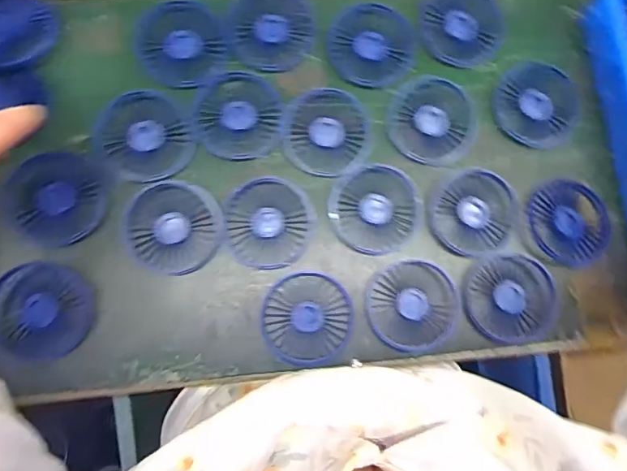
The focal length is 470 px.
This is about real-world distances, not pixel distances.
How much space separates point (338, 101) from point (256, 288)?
0.678ft

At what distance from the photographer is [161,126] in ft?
1.566

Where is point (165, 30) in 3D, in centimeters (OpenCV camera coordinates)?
(-14.8, -20.6, 48.3)

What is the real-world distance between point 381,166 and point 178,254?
21.7 centimetres

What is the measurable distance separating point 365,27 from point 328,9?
0.141 feet

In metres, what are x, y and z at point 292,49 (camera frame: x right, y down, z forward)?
(-0.021, -0.192, 0.491)

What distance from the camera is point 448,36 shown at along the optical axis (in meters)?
0.502

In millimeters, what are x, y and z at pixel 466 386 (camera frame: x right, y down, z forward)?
(114, 112, 348)

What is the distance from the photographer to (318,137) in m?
0.480

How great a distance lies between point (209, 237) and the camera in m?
0.465

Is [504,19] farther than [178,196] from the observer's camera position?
Yes

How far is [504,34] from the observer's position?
50.5 cm

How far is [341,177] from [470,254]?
0.153 meters

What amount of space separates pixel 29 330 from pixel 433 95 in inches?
17.73

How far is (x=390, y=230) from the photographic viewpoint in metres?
0.474

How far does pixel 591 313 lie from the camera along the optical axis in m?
0.482

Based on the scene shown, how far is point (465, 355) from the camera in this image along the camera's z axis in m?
0.475

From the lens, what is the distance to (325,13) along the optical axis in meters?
0.493

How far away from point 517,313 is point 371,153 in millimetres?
218

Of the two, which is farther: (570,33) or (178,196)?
(570,33)
